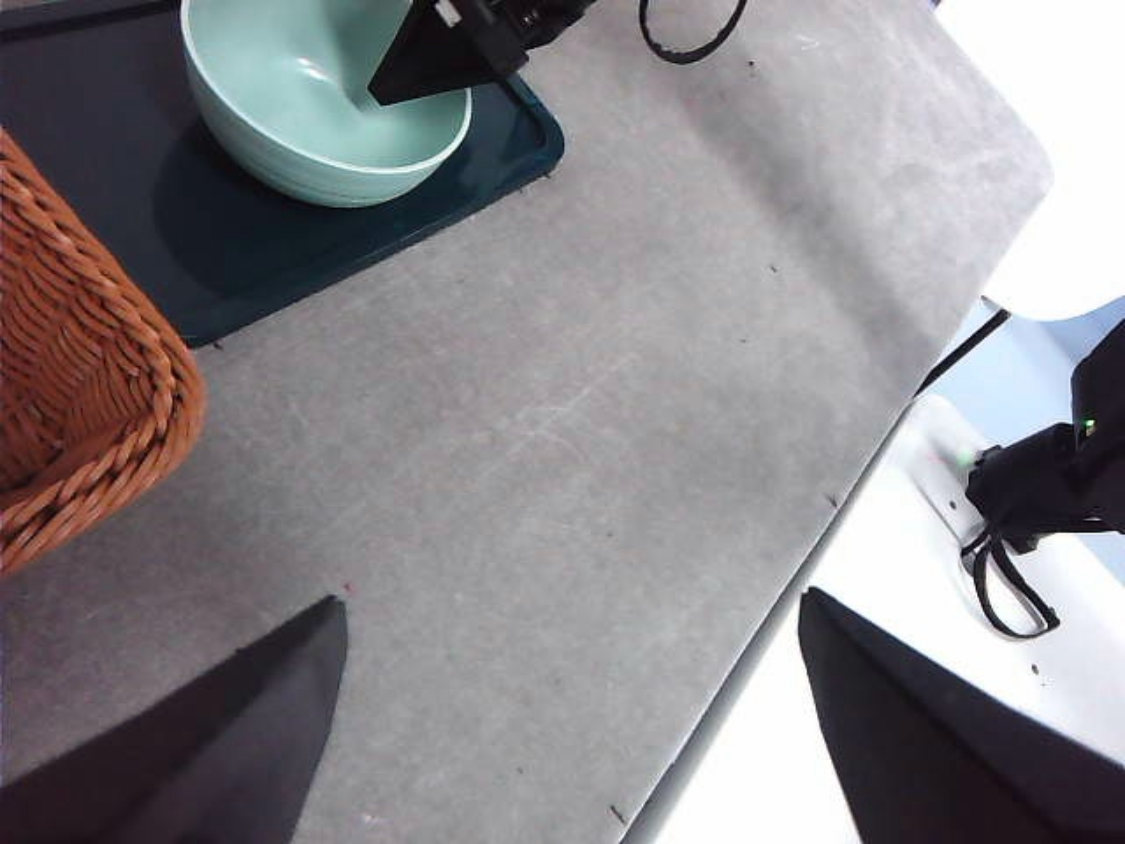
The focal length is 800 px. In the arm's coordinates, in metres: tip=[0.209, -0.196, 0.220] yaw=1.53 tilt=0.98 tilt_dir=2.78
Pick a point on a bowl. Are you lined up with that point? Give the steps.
Bowl: pixel (278, 69)
Going straight down, the gripper lands at: (339, 787)
Offset right in the image ≈ -0.080 m
Offset up in the image ≈ 0.308 m
Image right, in the arm's axes = (cos(yaw), sin(yaw)) = (cos(1.53), sin(1.53)) = (0.041, 0.999)
Image up, in the arm's axes = (-sin(yaw), cos(yaw)) = (-0.999, 0.041)
Move = offset right · image right + offset up · image up = -0.080 · (0.041, 0.999) + 0.308 · (-0.999, 0.041) = (-0.311, -0.067) m
Goal = tip + move = (0.209, -0.196) + (-0.311, -0.067) = (-0.102, -0.263) m
Length of the move = √((-0.311)² + (-0.067)²) = 0.318 m
Lined up (within 0.02 m)? 0.318 ≥ 0.02, so no
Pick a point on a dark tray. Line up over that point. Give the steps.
Dark tray: pixel (220, 250)
Going straight down, the gripper lands at: (339, 787)
Offset right in the image ≈ -0.082 m
Offset up in the image ≈ 0.202 m
Image right, in the arm's axes = (cos(yaw), sin(yaw)) = (cos(1.53), sin(1.53)) = (0.041, 0.999)
Image up, in the arm's axes = (-sin(yaw), cos(yaw)) = (-0.999, 0.041)
Move = offset right · image right + offset up · image up = -0.082 · (0.041, 0.999) + 0.202 · (-0.999, 0.041) = (-0.205, -0.074) m
Goal = tip + move = (0.209, -0.196) + (-0.205, -0.074) = (0.004, -0.270) m
Length of the move = √((-0.205)² + (-0.074)²) = 0.218 m
Lined up to begin with (within 0.02 m)? 0.218 ≥ 0.02, so no
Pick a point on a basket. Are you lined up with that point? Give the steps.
Basket: pixel (99, 378)
Going straight down, the gripper lands at: (339, 787)
Offset right in the image ≈ -0.101 m
Offset up in the image ≈ 0.108 m
Image right, in the arm's axes = (cos(yaw), sin(yaw)) = (cos(1.53), sin(1.53)) = (0.041, 0.999)
Image up, in the arm's axes = (-sin(yaw), cos(yaw)) = (-0.999, 0.041)
Move = offset right · image right + offset up · image up = -0.101 · (0.041, 0.999) + 0.108 · (-0.999, 0.041) = (-0.112, -0.096) m
Goal = tip + move = (0.209, -0.196) + (-0.112, -0.096) = (0.097, -0.292) m
Length of the move = √((-0.112)² + (-0.096)²) = 0.148 m
Lined up (within 0.02 m)? 0.148 ≥ 0.02, so no
